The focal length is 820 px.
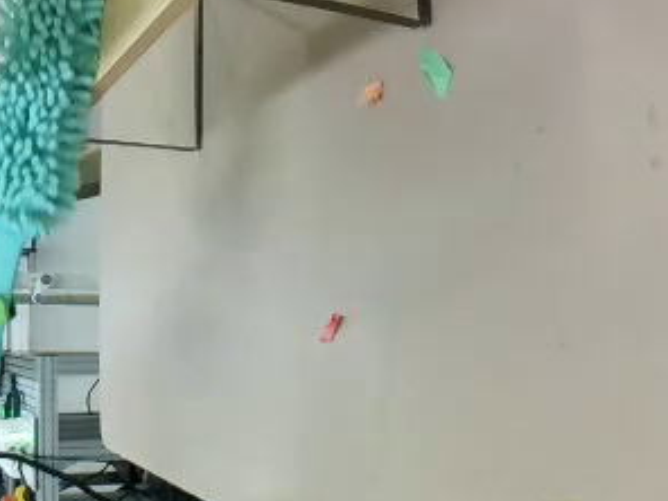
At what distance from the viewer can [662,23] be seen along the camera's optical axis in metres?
0.36

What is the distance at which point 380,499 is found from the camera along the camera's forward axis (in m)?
0.55

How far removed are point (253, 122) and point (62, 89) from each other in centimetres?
19.4

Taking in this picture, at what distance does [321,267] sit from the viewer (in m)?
0.63

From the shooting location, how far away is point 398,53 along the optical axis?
0.55 m

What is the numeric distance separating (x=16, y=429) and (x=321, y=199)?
2.09 meters

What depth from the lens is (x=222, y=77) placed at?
81.6cm

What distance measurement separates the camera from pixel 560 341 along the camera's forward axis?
414 mm

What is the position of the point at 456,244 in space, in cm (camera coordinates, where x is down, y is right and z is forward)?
(-0.4, 7.6, 49.1)

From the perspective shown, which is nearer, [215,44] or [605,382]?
[605,382]

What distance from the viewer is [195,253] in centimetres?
86.5

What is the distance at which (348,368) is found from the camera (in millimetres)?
593

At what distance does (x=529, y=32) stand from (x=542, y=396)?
0.20 metres

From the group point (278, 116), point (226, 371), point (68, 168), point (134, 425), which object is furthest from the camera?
point (134, 425)

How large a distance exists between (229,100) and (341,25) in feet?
0.71

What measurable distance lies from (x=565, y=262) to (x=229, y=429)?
0.45 meters

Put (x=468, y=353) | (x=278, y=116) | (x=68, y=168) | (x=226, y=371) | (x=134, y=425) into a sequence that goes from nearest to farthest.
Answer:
(x=468, y=353) → (x=68, y=168) → (x=278, y=116) → (x=226, y=371) → (x=134, y=425)

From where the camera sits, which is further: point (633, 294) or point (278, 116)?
point (278, 116)

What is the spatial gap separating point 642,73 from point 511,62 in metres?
0.10

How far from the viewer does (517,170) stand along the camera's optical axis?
449mm

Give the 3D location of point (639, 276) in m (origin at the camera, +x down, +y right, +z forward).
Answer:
(0.011, 0.148, 0.371)

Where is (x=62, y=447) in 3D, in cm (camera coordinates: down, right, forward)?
(60.3, -82.5, 231.5)

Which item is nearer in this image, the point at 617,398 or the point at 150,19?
the point at 617,398
